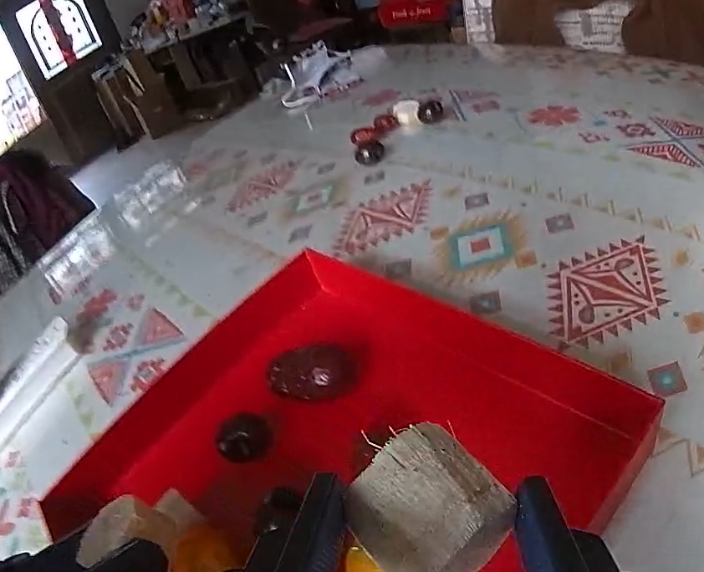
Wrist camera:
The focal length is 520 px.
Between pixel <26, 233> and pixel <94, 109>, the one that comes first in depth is pixel <26, 233>.
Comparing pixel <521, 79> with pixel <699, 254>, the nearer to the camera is pixel <699, 254>.
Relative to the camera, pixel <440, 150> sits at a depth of 46 cm.
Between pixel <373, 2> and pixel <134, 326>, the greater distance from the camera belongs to pixel <373, 2>.
